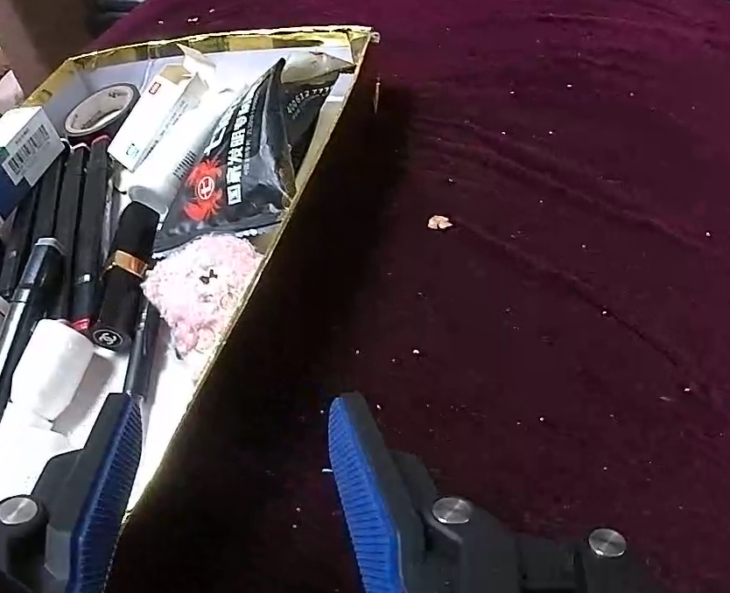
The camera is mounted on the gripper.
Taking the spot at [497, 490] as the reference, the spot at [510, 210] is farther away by 6.7 cm.
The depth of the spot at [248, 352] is 18.8 cm.
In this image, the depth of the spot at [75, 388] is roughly 19.1 cm.
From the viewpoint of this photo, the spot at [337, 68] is 24.4 cm away.
